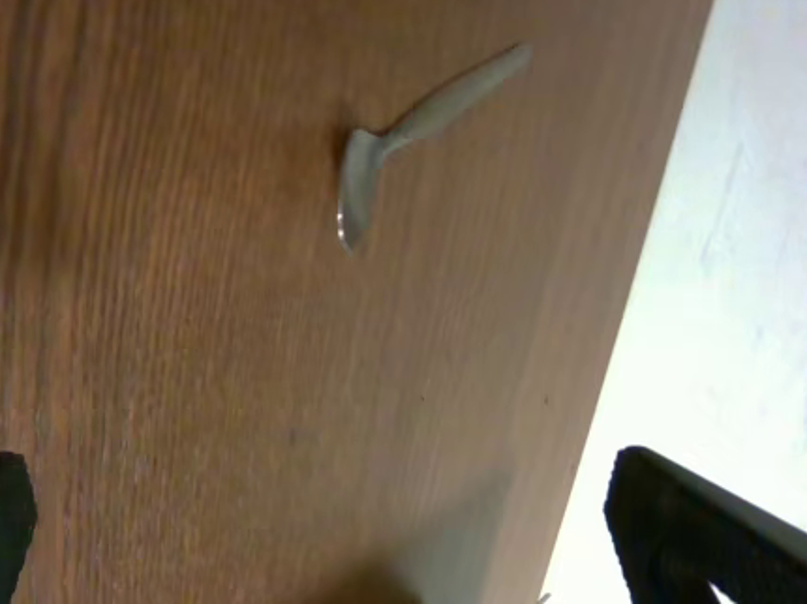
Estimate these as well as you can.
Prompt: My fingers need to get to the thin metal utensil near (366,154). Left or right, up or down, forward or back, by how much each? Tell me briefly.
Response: Shift 1.3 centimetres right, 2.2 centimetres up and 10.9 centimetres forward.

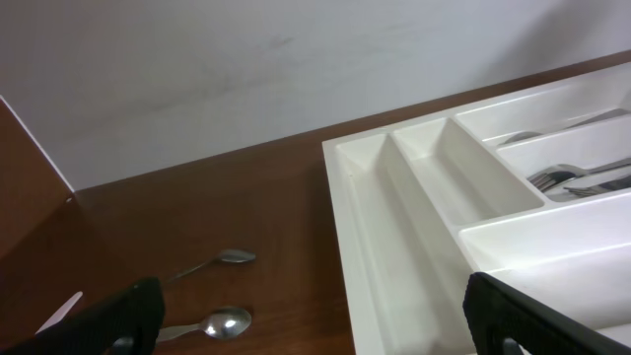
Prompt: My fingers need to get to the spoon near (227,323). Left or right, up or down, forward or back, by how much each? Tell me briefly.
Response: Shift 7.9 centimetres left, 16.9 centimetres down and 12.7 centimetres forward.

